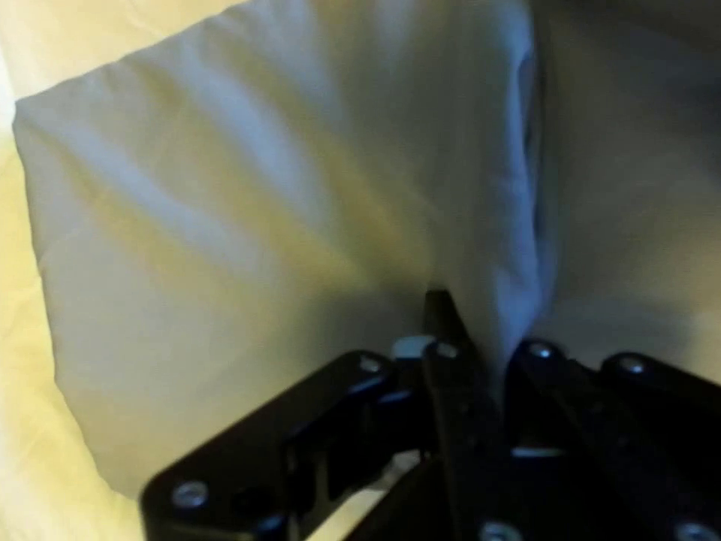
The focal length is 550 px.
Q: How far away from the viewer does the grey sheet at (188,247) sit?
A) 0.441 metres B) 0.211 metres
A: B
Q: Which of point (206,404) and point (606,231) is at the greater distance from the camera?
A) point (606,231) B) point (206,404)
A: B
Q: Report the depth value at point (590,34).
A) 0.175 metres B) 0.330 metres C) 0.622 metres
A: A
Q: How far from the camera would you say point (687,62) is?
A) 0.344 metres B) 0.492 metres C) 0.168 metres D) 0.240 metres
A: C
Q: Depth reading at point (222,442)?
A) 0.096 metres B) 0.292 metres C) 0.168 metres D) 0.055 metres
A: A
